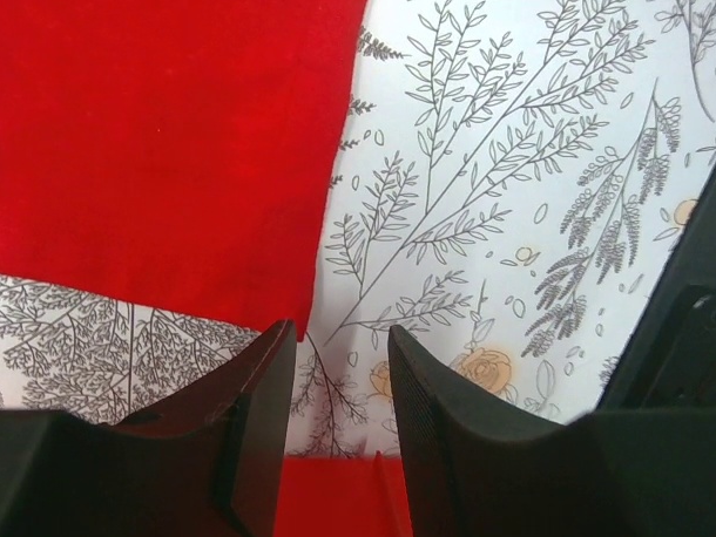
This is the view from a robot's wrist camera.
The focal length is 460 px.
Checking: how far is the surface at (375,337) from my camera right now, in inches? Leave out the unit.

7.3

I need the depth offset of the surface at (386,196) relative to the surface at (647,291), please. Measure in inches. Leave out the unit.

-1.3

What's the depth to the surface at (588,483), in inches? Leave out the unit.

1.3

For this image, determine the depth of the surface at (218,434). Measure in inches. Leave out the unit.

2.5

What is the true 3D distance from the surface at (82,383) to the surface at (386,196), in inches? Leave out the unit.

5.4

